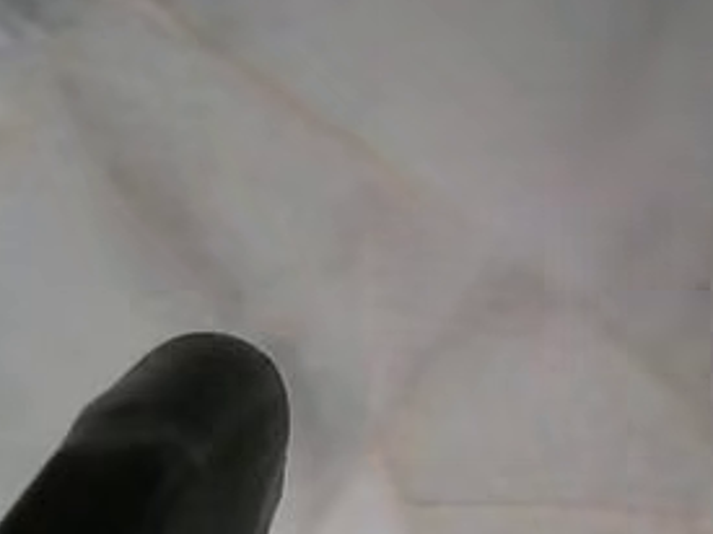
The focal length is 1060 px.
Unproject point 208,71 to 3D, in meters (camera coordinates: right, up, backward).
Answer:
(-0.082, 0.111, -0.636)

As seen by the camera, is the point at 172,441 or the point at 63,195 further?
the point at 63,195

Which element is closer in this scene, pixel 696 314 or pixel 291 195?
pixel 696 314

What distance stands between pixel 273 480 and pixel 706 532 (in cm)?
53.2

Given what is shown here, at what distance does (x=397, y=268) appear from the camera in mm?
614

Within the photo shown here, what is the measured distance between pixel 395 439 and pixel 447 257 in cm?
11.0

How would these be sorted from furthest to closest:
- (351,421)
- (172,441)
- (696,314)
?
1. (351,421)
2. (696,314)
3. (172,441)

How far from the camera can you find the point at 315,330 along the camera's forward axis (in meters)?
0.628

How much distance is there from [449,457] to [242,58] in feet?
0.843

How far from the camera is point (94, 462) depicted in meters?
0.078

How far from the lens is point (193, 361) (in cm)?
9.6

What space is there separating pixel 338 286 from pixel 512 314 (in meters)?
0.102

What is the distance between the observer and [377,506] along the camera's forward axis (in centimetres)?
62.2

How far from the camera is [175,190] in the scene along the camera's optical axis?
0.645 meters

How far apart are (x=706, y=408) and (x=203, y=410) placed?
532 mm

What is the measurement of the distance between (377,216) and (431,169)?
41mm

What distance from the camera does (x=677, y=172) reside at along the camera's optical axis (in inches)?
22.51

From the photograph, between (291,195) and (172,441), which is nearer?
(172,441)

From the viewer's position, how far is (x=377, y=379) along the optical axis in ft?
2.033

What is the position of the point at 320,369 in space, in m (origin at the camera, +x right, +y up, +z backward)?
(-0.020, -0.060, -0.628)

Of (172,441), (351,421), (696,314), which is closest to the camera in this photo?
(172,441)

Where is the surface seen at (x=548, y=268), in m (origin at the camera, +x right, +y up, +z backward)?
(0.108, -0.001, -0.592)

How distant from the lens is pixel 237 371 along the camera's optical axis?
0.319ft
